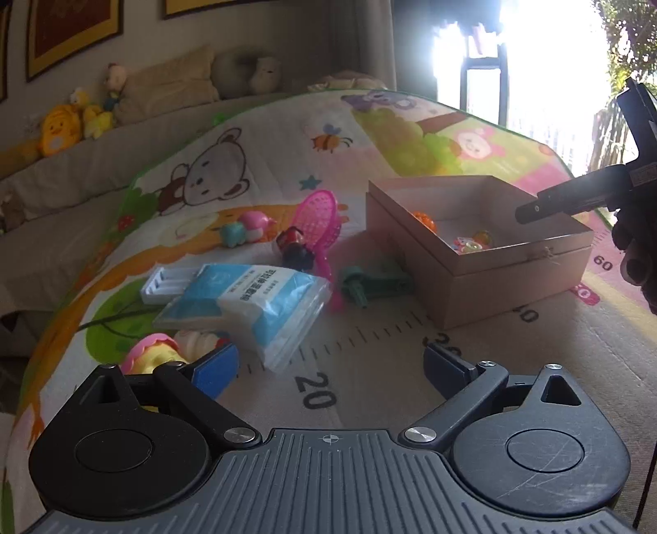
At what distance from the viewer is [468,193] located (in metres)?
0.39

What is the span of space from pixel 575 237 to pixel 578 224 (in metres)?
0.04

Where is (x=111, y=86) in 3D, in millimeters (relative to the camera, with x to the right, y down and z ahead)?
(-1005, -850, 952)

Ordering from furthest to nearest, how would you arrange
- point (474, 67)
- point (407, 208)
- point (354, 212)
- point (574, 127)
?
1. point (474, 67)
2. point (574, 127)
3. point (354, 212)
4. point (407, 208)

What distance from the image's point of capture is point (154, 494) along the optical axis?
39 millimetres

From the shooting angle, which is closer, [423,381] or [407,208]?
[423,381]

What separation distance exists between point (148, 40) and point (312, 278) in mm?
1553

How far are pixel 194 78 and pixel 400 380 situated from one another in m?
1.37

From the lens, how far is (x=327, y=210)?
0.33 meters

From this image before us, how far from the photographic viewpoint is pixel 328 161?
1.907ft

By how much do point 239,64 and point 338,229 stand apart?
1187 millimetres

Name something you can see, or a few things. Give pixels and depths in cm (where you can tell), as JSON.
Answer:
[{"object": "small doll", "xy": [293, 248], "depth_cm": 30.1}, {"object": "pink cupcake toy", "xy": [158, 357]}, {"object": "green toy", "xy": [365, 283], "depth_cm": 27.7}, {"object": "pink racket", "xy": [318, 224], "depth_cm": 33.5}, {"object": "blue tissue pack", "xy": [246, 304], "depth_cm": 20.5}, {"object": "pale cardboard box", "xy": [484, 283], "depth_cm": 21.7}]

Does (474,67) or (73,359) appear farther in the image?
(474,67)

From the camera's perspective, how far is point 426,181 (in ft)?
1.23

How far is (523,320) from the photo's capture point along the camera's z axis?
233mm

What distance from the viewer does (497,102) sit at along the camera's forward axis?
226.9 cm

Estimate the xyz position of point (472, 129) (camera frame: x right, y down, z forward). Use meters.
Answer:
(0.303, -0.299, 0.548)

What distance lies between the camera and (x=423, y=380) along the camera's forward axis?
0.637ft
